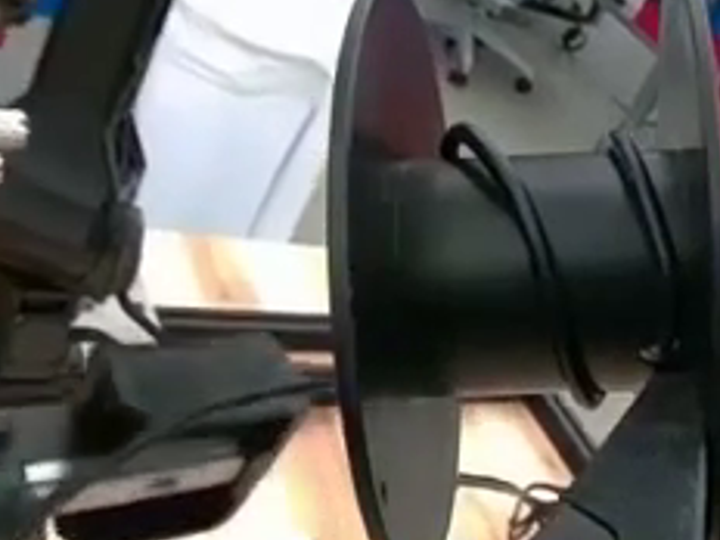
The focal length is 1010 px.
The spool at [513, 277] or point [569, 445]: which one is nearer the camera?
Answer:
The spool at [513, 277].
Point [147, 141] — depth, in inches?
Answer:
73.0 in.
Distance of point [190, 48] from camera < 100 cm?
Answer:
No.
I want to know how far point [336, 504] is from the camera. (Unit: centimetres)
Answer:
62.9 cm.
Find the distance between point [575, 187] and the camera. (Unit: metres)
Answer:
0.122 m.
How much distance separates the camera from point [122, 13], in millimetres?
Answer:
510 mm.
